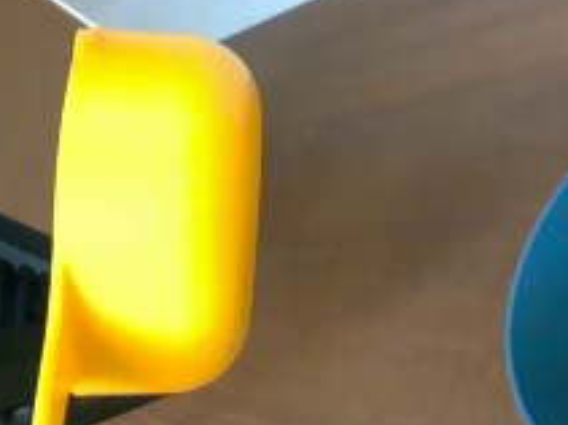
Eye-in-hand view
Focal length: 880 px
<question>Work out how far the surface at (179,356) is from the camera's viewpoint. (Unit: cm)</question>
<answer>12.1</answer>
<question>Report the point-to-point distance between the surface at (49,49) and the surface at (74,364). (Unit: cm)</question>
<answer>95.0</answer>
<question>As seen in the photo, which lies farther from the camera: the surface at (74,364) or the surface at (138,418)?</question>
<answer>surface at (138,418)</answer>
<question>Give me the direct distance from the surface at (297,208) to the surface at (179,356). (Unit: cm)</question>
<answer>55.1</answer>
